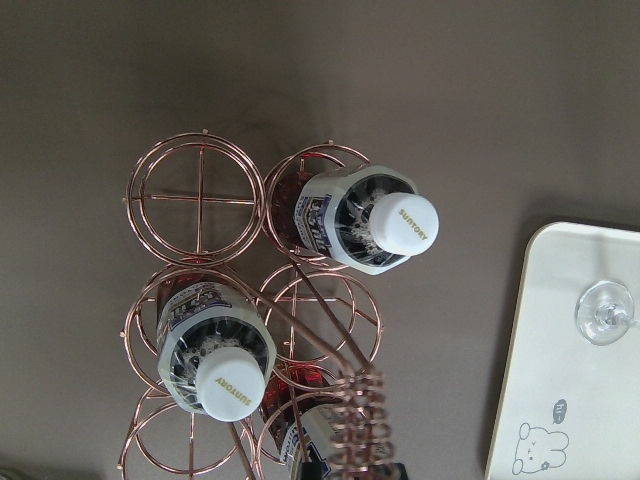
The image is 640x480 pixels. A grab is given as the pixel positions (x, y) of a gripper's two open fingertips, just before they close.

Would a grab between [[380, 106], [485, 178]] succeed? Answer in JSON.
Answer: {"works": false, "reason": "misses"}

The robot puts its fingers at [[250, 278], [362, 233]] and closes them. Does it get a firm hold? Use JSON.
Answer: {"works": false, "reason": "finger_hits_object"}

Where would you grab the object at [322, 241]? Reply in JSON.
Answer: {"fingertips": [[346, 273], [392, 157]]}

